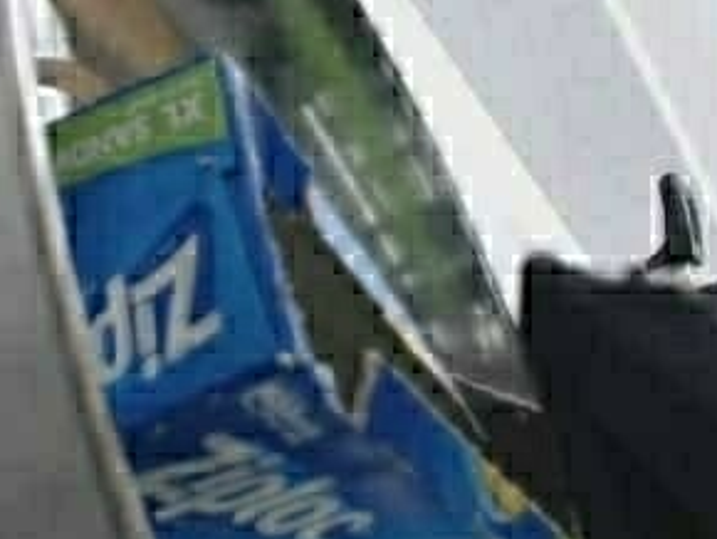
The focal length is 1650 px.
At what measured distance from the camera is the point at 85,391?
0.697 ft

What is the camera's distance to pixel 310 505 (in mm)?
286

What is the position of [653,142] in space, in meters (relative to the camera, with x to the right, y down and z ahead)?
(0.178, -0.078, 1.012)

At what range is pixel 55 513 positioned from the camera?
21.4 cm

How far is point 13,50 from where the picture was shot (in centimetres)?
22.8

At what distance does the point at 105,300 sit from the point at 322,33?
0.539 feet

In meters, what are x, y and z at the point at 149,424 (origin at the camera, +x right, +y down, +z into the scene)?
(-0.032, 0.023, 0.249)

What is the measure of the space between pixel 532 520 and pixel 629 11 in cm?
59.7

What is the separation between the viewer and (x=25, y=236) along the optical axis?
0.221m

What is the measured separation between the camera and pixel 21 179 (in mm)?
223

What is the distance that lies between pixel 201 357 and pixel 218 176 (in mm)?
31

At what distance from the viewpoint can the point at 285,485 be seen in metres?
0.276

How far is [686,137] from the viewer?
101.7cm

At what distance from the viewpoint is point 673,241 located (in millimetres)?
869

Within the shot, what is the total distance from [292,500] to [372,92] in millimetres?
165

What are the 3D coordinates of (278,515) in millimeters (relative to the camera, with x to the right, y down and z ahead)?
(-14, 42, 284)
